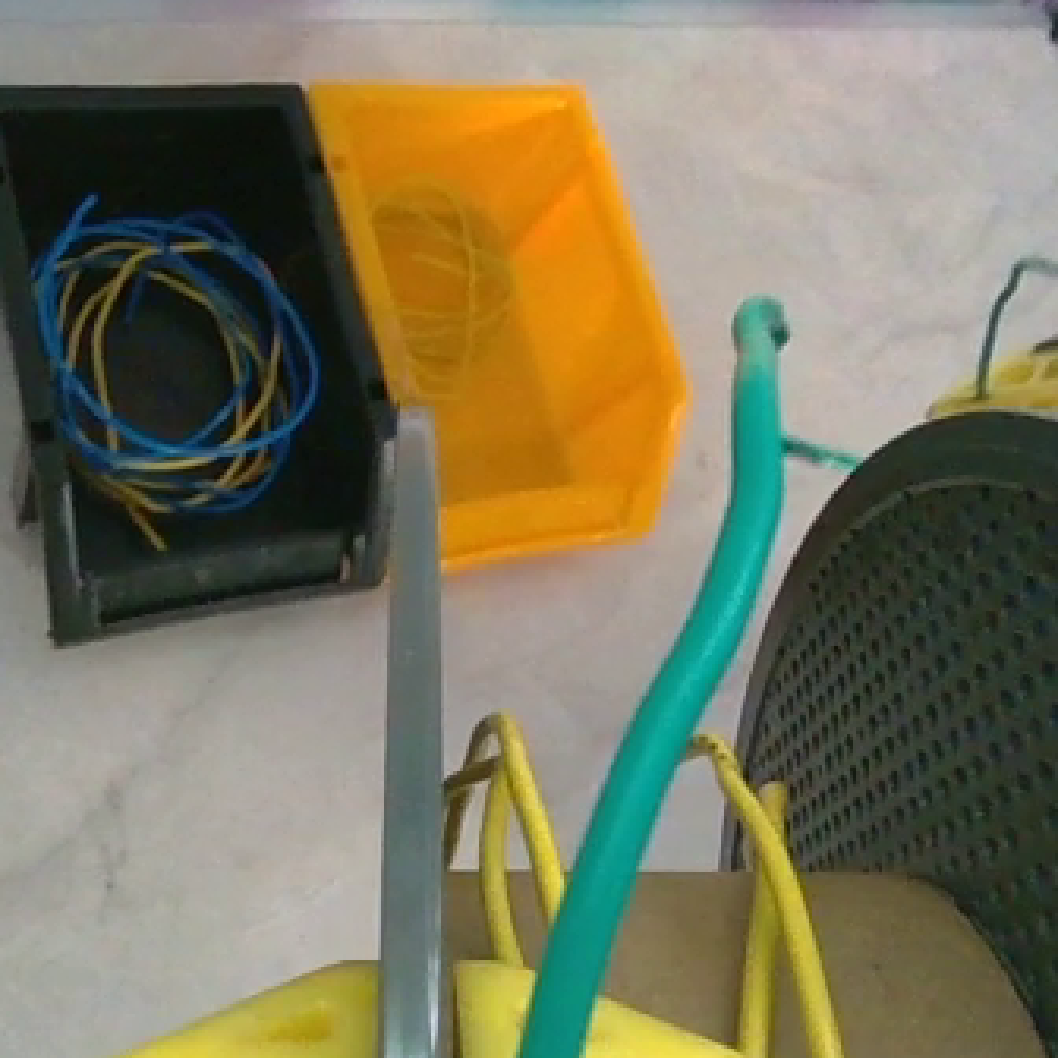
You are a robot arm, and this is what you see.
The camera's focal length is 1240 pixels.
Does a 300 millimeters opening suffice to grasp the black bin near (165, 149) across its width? Yep.
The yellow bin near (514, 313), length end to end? About 183 millimeters.
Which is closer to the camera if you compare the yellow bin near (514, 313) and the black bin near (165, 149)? The black bin.
